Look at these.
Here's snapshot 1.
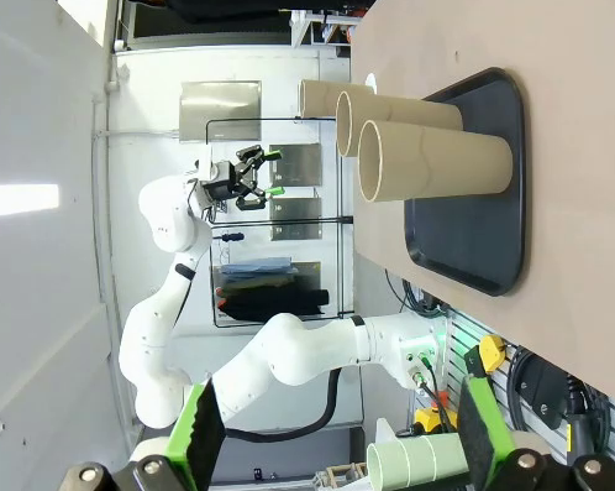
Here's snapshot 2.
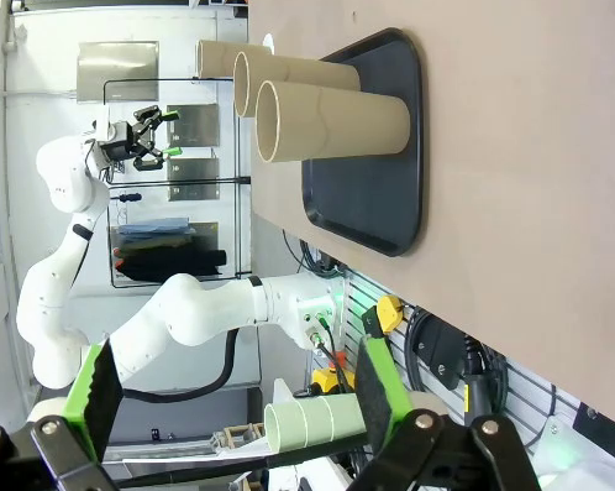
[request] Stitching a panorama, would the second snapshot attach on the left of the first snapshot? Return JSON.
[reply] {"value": "no"}
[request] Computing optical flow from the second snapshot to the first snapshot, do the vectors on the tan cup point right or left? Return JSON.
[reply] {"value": "right"}
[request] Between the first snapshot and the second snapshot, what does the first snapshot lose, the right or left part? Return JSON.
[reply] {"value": "right"}
